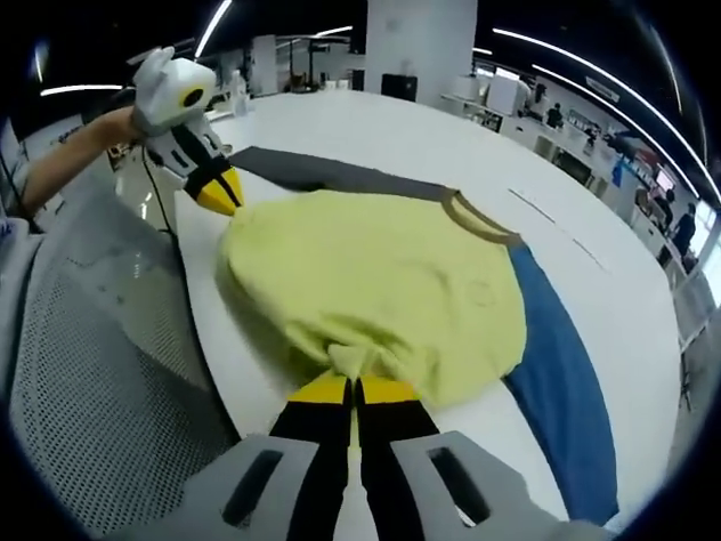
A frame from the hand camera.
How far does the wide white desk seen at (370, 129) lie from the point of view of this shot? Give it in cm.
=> 59.2 cm.
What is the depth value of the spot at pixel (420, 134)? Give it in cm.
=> 60.1 cm.
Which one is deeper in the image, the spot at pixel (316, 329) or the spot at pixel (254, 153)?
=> The spot at pixel (254, 153).
